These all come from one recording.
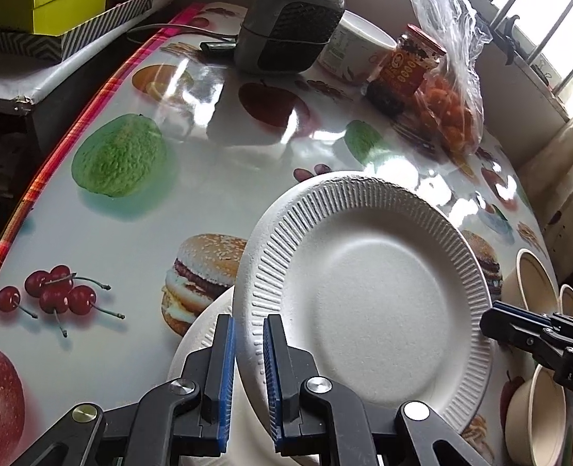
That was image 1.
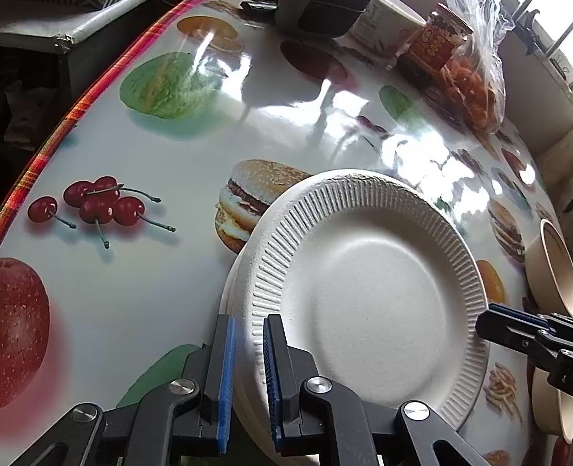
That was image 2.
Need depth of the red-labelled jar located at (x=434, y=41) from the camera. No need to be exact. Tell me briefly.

36 cm from the camera.

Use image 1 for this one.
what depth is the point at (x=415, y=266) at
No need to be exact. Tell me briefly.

The depth is 19 cm.

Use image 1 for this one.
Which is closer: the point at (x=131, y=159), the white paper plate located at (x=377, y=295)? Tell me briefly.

It looks like the white paper plate located at (x=377, y=295) is nearer.

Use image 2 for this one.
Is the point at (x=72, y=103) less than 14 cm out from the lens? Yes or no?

no

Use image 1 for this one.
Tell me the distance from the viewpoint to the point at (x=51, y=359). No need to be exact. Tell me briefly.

13 cm.

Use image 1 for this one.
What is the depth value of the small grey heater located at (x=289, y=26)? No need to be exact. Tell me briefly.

I'd say 29 cm.

